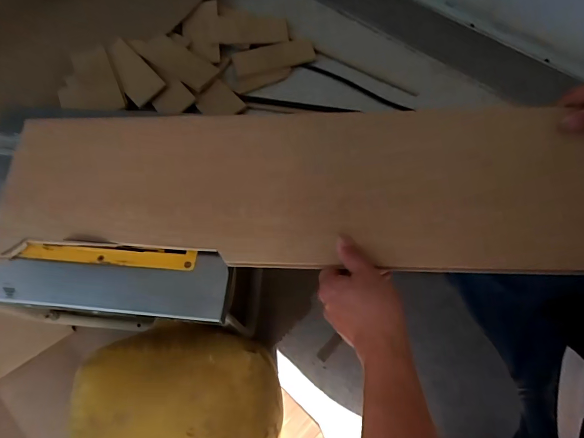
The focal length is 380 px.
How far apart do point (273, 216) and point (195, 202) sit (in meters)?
0.108

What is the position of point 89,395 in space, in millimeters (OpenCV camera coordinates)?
(-233, 203, 442)

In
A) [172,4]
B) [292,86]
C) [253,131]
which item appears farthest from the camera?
[172,4]

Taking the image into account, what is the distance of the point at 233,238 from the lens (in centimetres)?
46.2

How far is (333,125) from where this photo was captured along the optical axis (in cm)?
49.6

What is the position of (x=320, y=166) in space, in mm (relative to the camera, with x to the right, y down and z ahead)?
(36, -66, 485)

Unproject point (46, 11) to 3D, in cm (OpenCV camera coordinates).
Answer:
(-70.4, -59.7, 110.4)

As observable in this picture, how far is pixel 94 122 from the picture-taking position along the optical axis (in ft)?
1.750

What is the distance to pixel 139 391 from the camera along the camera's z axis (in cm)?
43.9

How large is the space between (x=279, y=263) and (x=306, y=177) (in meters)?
0.115

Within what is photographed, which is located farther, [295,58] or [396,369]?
[295,58]

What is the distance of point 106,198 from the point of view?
19.57 inches

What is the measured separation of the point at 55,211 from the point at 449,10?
1044mm

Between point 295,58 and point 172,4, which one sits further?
point 172,4

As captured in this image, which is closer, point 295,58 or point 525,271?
point 525,271

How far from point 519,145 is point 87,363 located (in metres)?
0.587

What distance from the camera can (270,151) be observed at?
0.499 meters

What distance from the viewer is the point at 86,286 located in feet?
1.517

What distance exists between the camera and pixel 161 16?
115.1cm

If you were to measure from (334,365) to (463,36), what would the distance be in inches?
35.09

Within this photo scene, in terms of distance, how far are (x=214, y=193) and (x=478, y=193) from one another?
321 millimetres

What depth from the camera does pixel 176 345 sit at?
1.602 feet

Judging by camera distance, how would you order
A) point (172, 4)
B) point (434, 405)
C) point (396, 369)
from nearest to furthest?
point (396, 369), point (434, 405), point (172, 4)
